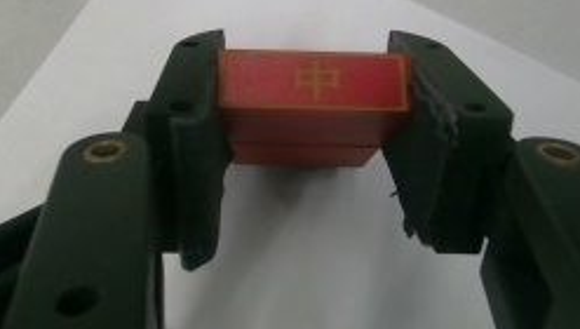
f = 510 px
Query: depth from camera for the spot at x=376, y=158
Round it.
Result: Around 13cm.
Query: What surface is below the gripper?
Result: There is a plain white sheet on a grey surface below it.
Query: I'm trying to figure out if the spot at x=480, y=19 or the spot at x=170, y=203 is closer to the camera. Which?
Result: The spot at x=170, y=203.
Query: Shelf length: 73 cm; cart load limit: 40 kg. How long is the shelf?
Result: The shelf is 73 cm long.
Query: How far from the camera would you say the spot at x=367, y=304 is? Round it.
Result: Around 13cm.
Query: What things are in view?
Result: Red block with a gold character, black gripper, white sheet
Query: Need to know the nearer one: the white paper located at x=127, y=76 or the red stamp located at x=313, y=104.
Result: The red stamp.
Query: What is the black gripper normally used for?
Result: Grasping and holding objects
